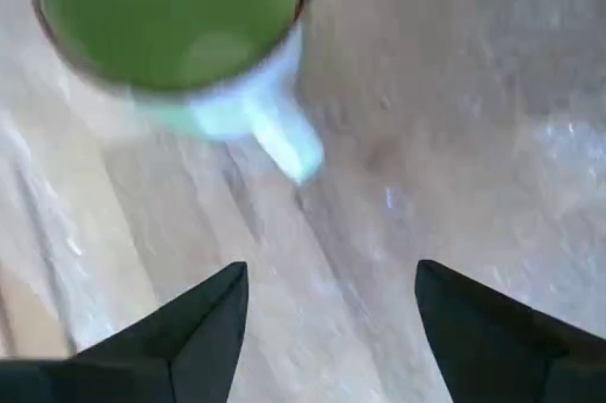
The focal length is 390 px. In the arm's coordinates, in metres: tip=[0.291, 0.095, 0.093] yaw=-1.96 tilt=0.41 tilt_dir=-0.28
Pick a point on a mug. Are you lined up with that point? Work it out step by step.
Mug: at (239, 105)
Spot straight below the gripper: (331, 257)
Gap right in the picture: about -0.052 m
Gap up in the picture: about 0.084 m
Picture right, in the arm's axes = (cos(yaw), sin(yaw)) = (cos(-1.96), sin(-1.96)) = (-0.379, -0.925)
Picture up, in the arm's axes = (-sin(yaw), cos(yaw)) = (0.925, -0.379)
Move = gap right * picture right + gap up * picture up = -0.052 * (-0.379, -0.925) + 0.084 * (0.925, -0.379) = (0.097, 0.016) m
Target = tip + move = (0.291, 0.095) + (0.097, 0.016) = (0.388, 0.111) m
Length of the move = sqrt(0.097^2 + 0.016^2) = 0.098 m
Lined up (within 0.02 m)? 0.098 >= 0.02, so no
